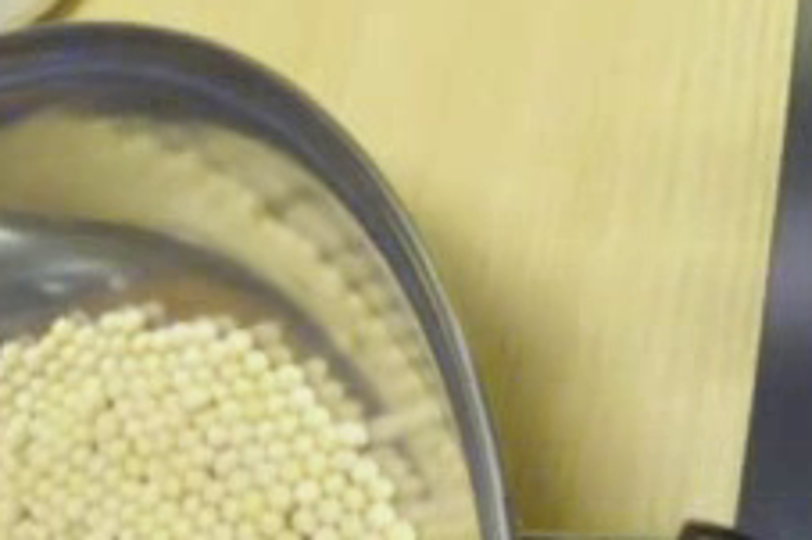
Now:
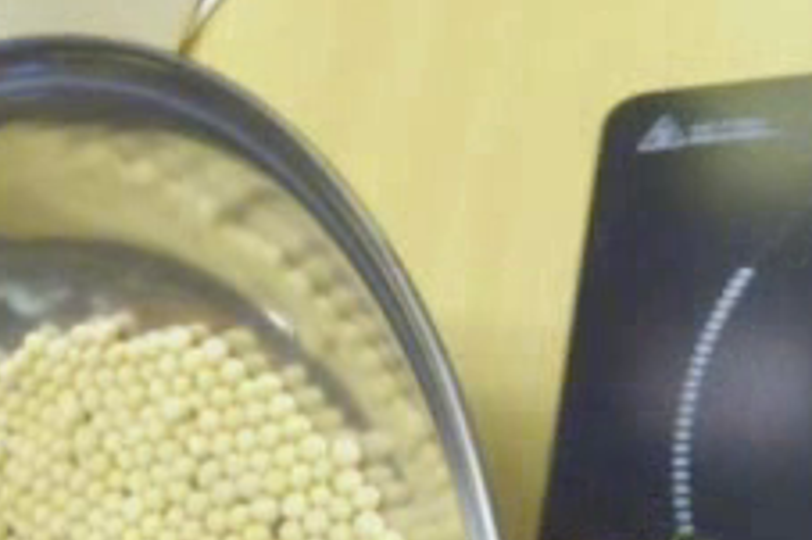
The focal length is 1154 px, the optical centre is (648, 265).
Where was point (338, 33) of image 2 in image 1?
out of view
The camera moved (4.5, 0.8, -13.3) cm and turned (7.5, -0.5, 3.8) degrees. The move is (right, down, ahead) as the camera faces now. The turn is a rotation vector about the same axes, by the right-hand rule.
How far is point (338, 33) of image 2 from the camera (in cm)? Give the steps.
In image 1: out of view, so can't triangulate
Estimated depth ≈ 51.9 cm
